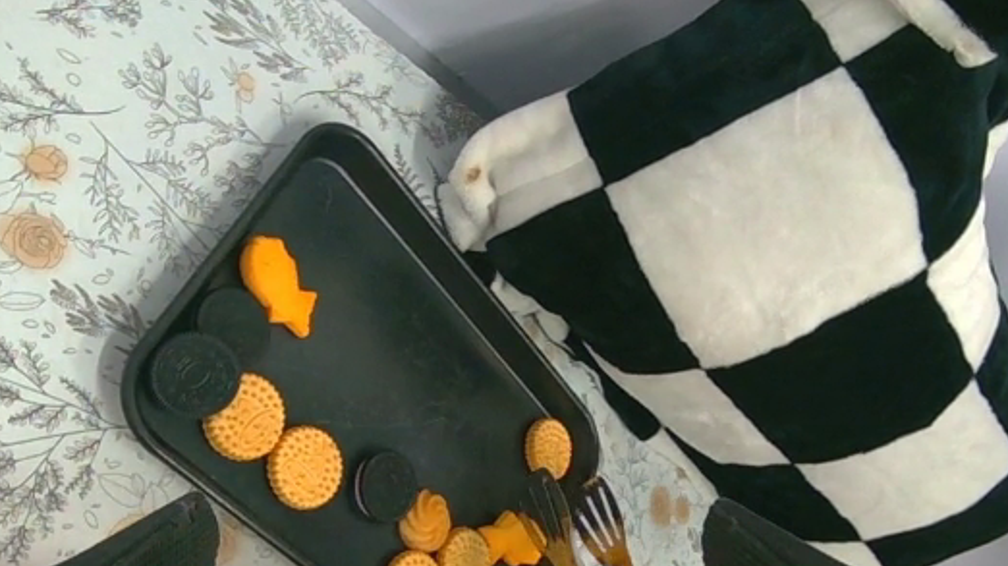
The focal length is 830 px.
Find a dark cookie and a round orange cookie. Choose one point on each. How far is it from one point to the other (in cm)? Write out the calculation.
Dark cookie: at (194, 364), depth ≈ 42.7 cm
Round orange cookie: at (308, 462), depth ≈ 48.3 cm
Gap in the image plane ≈ 7.3 cm
Depth gap = 48.3 - 42.7 = 5.6 cm
Total distance = √(gap in the image plane² + depth gap²) = √(7.3² + 5.6²) = 9.2 cm
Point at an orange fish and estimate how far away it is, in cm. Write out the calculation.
Position in the image: (267, 259)
Edge pixels: (249, 241), (309, 331)
Size in pixels = √((309 - 249)² + (331 - 241)²) = 108 px
Real size ≈ 6.2 cm
Depth = focal length × real size / size in pixels = 830 × 6.2 / 108 = 47.6 cm
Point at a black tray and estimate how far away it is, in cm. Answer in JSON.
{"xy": [416, 375], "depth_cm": 56.4}
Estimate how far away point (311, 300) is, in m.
0.495
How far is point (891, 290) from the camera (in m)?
0.530
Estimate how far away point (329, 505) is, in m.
0.505
